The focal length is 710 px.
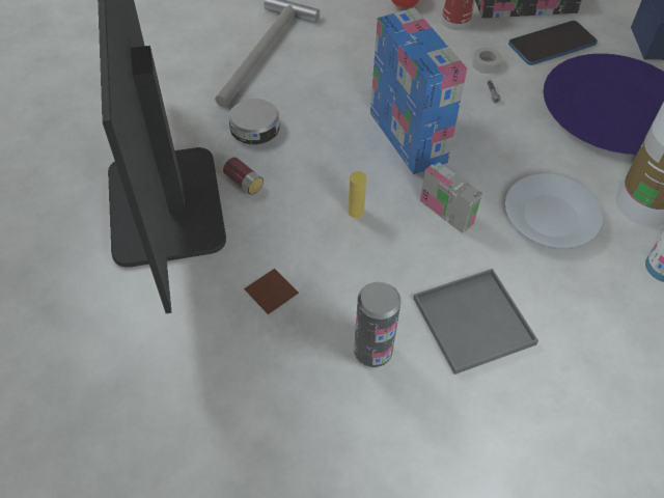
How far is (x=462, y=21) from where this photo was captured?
138.3 cm

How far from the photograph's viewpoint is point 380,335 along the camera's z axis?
2.901ft

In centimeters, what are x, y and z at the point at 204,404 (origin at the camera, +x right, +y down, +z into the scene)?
(-16.4, 20.1, 92.2)

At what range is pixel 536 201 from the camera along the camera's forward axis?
113.1cm

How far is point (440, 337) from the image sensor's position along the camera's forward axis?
982 millimetres

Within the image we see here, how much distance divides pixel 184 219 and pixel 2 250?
271 millimetres

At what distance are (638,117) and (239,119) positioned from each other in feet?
2.28

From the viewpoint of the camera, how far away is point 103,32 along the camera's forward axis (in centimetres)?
70.8

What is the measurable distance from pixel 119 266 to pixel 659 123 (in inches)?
31.30

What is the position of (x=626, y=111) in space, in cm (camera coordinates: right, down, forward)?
(51.9, -24.3, 125.9)

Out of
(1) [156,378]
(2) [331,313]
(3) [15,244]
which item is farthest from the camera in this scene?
(3) [15,244]

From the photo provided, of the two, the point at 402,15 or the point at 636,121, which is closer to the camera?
the point at 402,15

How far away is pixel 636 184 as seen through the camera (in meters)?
1.07

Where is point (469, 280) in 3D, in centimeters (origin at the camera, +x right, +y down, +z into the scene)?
(20.0, 4.6, 103.8)

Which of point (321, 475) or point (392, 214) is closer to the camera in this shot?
point (321, 475)

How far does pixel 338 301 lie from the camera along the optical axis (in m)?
1.02

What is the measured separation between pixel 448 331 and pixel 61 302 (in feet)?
1.79

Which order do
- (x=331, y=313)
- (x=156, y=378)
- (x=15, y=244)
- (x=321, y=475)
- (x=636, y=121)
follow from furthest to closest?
(x=636, y=121)
(x=15, y=244)
(x=331, y=313)
(x=156, y=378)
(x=321, y=475)

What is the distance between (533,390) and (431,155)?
41.0 centimetres

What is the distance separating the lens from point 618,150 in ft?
3.88

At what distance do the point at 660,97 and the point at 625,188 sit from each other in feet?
0.93

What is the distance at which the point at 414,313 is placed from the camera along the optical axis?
100.8cm

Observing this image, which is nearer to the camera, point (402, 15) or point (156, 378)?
point (156, 378)
